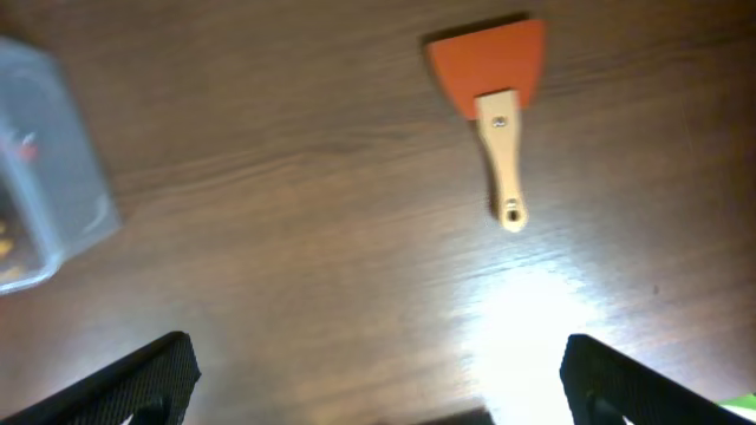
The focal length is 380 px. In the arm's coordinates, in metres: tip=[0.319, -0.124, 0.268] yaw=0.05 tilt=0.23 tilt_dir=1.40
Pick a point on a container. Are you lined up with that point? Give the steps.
Container: pixel (59, 214)
Where the gripper would land: (360, 189)
Offset right in the image ≈ -0.221 m
Offset up in the image ≈ -0.007 m
Image right, in the arm's axes = (cos(yaw), sin(yaw)) = (cos(0.05), sin(0.05)) = (0.999, 0.050)
Image up, in the arm's axes = (-sin(yaw), cos(yaw)) = (-0.050, 0.999)
Move = offset right × image right + offset up × image up = -0.221 × (0.999, 0.050) + (-0.007) × (-0.050, 0.999) = (-0.220, -0.018) m
New position = tip + move = (0.319, -0.124) + (-0.220, -0.018) = (0.099, -0.142) m
Distance to move = √((-0.220)² + (-0.018)²) = 0.221 m
Lined up (within 0.02 m)? 0.221 ≥ 0.02, so no
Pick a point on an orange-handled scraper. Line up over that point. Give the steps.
Orange-handled scraper: pixel (487, 60)
Where the gripper would land: (360, 189)
Offset right in the image ≈ 0.108 m
Offset up in the image ≈ 0.115 m
Image right, in the arm's axes = (cos(yaw), sin(yaw)) = (cos(0.05), sin(0.05)) = (0.999, 0.050)
Image up, in the arm's axes = (-sin(yaw), cos(yaw)) = (-0.050, 0.999)
Move = offset right × image right + offset up × image up = 0.108 × (0.999, 0.050) + 0.115 × (-0.050, 0.999) = (0.102, 0.120) m
New position = tip + move = (0.319, -0.124) + (0.102, 0.120) = (0.421, -0.004) m
Distance to move = √(0.102² + 0.120²) = 0.157 m
Already lined up (within 0.02 m)? 0.157 ≥ 0.02, so no
